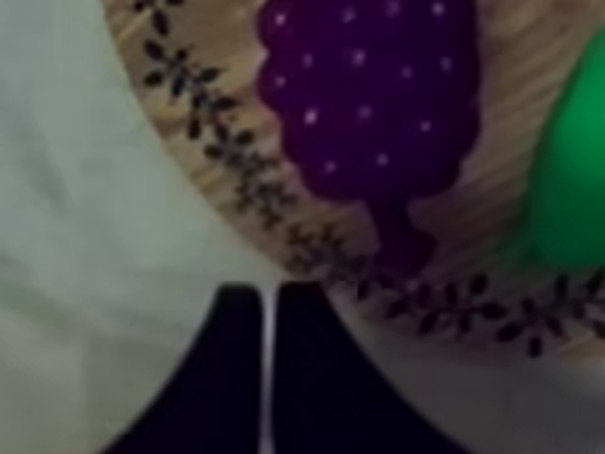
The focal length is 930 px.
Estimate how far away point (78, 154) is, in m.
0.376
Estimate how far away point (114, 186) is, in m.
0.371
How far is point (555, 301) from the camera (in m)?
0.294
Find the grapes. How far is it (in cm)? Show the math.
Position in the image: (375, 39)
Opposite edges: (265, 49), (478, 49)
Span in pixels = 478 - 265 = 213 px
Actual span: about 6.5 cm
Depth = focal length * actual span / span in pixels = 930 * 6.5 / 213 = 28.4 cm
